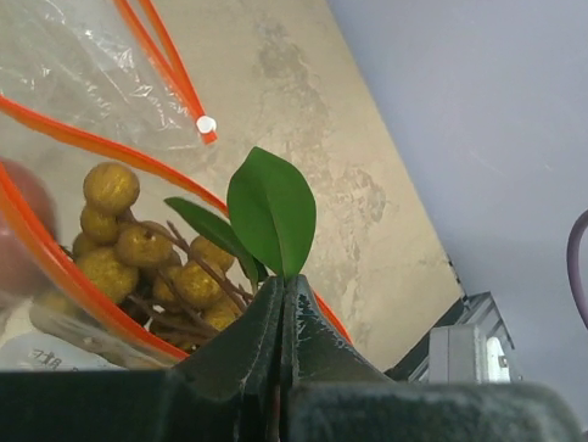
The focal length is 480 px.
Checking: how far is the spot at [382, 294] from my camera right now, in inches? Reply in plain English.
The distance from the camera to the spot at [382, 294] is 23.7 in.
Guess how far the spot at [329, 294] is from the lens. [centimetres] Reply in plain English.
The spot at [329, 294] lies at roughly 54.6 cm from the camera.
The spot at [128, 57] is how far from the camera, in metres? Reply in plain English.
The spot at [128, 57] has a depth from the camera of 0.387 m.
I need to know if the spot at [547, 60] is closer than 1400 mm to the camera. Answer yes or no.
Yes.
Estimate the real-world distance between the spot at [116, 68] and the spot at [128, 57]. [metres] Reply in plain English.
Taking depth into account, the spot at [116, 68] and the spot at [128, 57] are 0.013 m apart.
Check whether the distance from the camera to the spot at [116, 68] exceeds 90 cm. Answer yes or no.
No.
